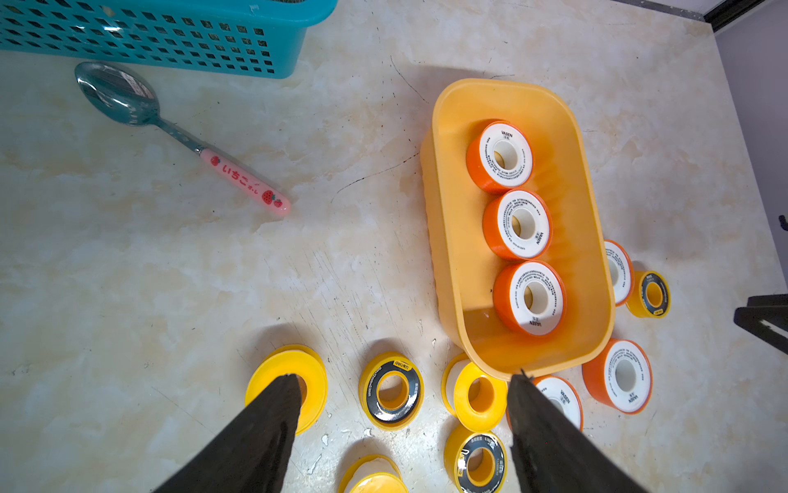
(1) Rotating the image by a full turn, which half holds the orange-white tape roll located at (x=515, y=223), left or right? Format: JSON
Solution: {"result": "right"}
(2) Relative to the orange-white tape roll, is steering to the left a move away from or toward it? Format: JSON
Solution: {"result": "away from"}
